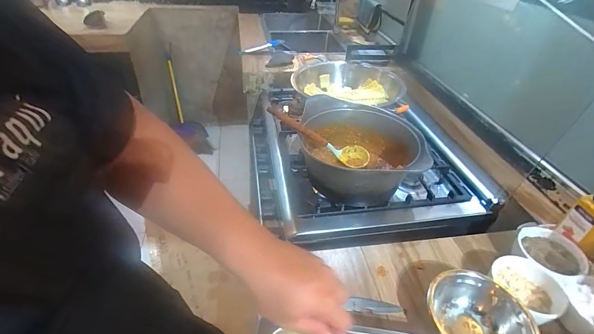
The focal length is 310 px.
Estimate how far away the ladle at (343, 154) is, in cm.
78.5
